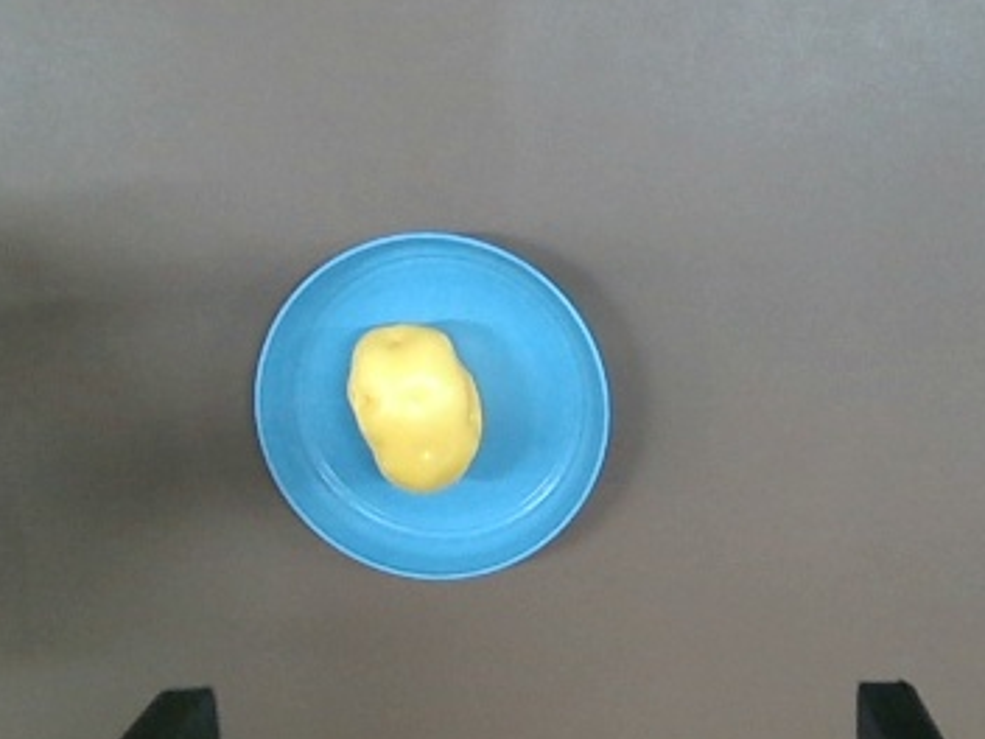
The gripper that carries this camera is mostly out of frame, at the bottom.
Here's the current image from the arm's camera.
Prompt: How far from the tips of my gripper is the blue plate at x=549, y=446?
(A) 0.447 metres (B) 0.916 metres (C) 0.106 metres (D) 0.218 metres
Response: A

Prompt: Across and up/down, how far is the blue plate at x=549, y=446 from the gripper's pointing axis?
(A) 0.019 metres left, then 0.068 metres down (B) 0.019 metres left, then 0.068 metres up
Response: A

